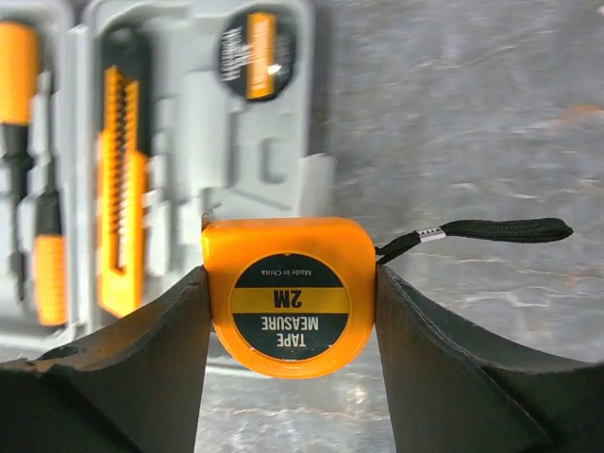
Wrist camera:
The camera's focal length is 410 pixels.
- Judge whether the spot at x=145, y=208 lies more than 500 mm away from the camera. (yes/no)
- No.
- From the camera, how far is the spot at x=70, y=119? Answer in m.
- The camera is 0.223 m from the spot at x=70, y=119.
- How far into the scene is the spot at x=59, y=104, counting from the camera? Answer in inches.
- Maybe 8.9 in.
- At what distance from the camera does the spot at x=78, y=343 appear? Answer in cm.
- Its depth is about 8.0 cm.
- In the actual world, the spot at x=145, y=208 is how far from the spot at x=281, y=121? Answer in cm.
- I get 8.8 cm.
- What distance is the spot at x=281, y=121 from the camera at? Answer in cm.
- Estimated at 21.7 cm.
